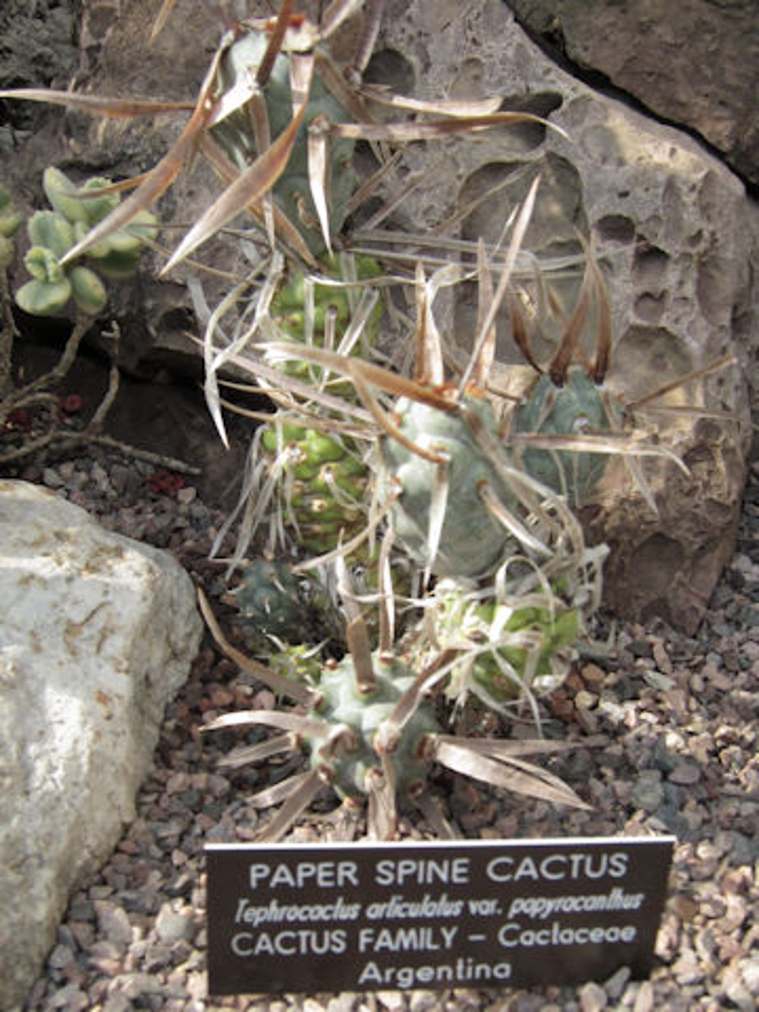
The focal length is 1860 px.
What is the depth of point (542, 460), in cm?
44.4
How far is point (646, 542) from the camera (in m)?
0.543
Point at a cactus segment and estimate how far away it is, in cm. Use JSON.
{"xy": [279, 121], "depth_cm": 43.2}
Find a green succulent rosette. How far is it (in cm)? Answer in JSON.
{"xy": [70, 232], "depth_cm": 51.6}
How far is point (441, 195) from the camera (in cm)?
53.7
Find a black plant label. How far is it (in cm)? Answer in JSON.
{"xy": [433, 913], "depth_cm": 40.9}
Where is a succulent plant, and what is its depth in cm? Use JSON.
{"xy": [374, 741], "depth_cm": 42.1}
